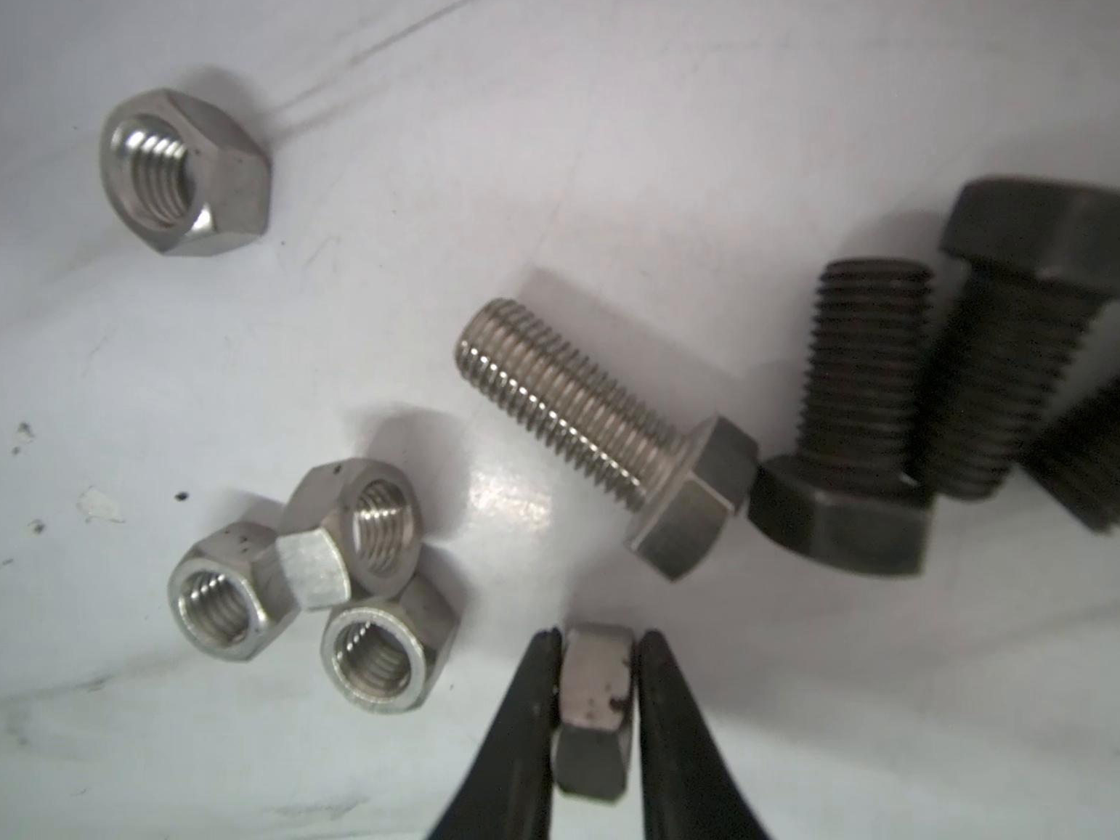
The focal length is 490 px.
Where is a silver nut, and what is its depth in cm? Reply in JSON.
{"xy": [207, 176], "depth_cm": 8.3}
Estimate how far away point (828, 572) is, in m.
0.091
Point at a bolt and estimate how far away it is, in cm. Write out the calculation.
Pixel: (681, 478)
Edge pixels: (466, 326), (726, 520)
Size in pixels = sqrt((726 - 466)^2 + (520 - 326)^2) = 324 px
Actual size: about 4.9 cm
Distance from the camera = focal length * actual size / size in pixels = 490 * 4.9 / 324 = 7.4 cm
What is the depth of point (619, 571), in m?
0.098
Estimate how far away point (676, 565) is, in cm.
7.0
